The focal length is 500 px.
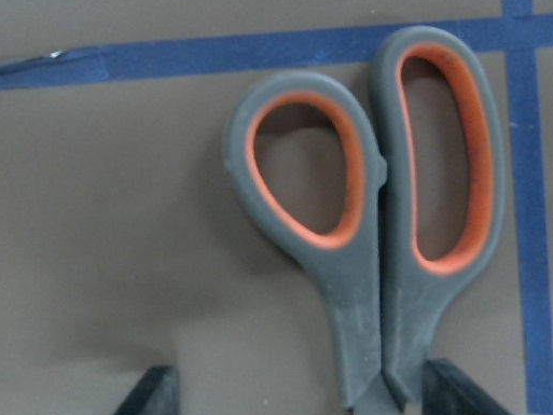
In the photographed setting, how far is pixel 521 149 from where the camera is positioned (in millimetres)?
155

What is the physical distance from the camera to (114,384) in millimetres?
141

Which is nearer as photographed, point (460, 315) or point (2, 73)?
point (2, 73)

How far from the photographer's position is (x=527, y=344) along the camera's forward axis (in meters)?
0.16

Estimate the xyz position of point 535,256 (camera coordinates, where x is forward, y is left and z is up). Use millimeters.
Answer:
(158, -80, -15)

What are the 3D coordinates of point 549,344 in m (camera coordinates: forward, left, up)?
(0.161, -0.086, -0.043)

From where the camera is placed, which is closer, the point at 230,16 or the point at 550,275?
the point at 230,16

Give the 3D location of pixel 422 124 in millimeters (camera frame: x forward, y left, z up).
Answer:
(149, -43, 25)

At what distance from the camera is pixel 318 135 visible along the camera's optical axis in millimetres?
144

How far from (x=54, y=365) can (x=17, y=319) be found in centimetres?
1.6

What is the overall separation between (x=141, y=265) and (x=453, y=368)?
0.300 feet

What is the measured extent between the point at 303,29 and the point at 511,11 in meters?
0.06

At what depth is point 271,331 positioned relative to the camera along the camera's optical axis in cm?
14.7

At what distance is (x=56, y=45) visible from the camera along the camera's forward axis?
0.433 feet

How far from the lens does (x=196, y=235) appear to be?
142 millimetres

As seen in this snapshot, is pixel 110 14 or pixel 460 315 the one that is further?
pixel 460 315

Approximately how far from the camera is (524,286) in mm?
158

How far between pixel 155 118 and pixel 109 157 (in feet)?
0.06

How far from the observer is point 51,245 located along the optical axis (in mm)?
136

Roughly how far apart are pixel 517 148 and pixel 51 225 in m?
0.14

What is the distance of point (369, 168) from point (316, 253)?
27 mm
